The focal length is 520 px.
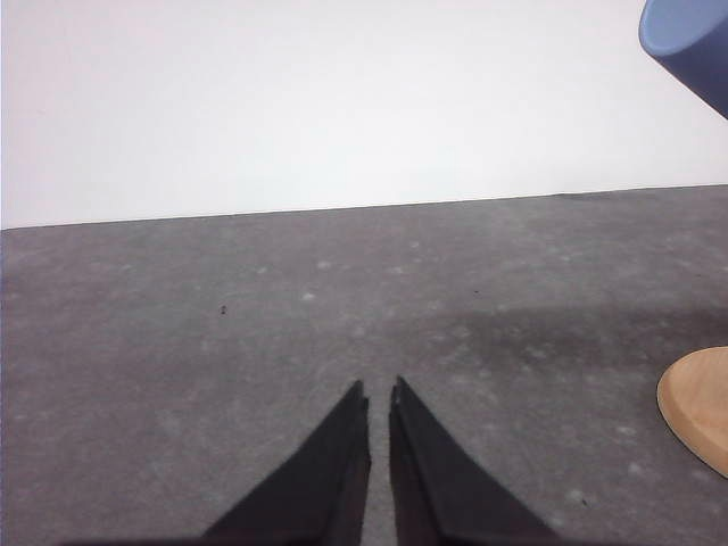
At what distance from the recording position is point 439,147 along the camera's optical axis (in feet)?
2.379

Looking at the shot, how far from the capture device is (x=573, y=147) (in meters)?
0.751

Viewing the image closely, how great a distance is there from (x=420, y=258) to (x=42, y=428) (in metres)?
0.374

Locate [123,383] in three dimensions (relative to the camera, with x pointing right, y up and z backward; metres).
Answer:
(-0.184, -0.081, -0.375)

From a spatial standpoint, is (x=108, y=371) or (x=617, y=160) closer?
(x=108, y=371)

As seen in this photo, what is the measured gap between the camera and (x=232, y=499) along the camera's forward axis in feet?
0.916

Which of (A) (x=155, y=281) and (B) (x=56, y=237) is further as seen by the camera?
(B) (x=56, y=237)

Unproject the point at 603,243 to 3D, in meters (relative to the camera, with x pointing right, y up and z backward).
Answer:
(0.259, 0.033, -0.599)

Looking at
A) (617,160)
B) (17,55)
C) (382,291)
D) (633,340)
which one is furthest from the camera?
(617,160)

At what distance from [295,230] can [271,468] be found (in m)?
0.402

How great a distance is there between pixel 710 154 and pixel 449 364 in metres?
0.646

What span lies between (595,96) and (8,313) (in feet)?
2.436

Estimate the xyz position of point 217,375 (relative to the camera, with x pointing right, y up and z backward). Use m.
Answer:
(-0.119, -0.077, -0.382)

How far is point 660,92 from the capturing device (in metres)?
0.733

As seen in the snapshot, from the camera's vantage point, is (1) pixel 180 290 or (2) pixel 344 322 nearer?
(2) pixel 344 322

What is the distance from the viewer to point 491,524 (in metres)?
0.072

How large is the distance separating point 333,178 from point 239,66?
183 mm

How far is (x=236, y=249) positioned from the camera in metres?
0.604

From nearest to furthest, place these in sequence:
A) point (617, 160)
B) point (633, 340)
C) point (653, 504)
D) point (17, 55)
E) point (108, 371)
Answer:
point (653, 504) → point (108, 371) → point (633, 340) → point (17, 55) → point (617, 160)

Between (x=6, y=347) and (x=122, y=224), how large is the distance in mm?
302

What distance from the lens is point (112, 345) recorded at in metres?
0.423

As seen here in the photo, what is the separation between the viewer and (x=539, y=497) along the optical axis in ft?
0.909

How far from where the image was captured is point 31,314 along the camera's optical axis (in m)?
0.471
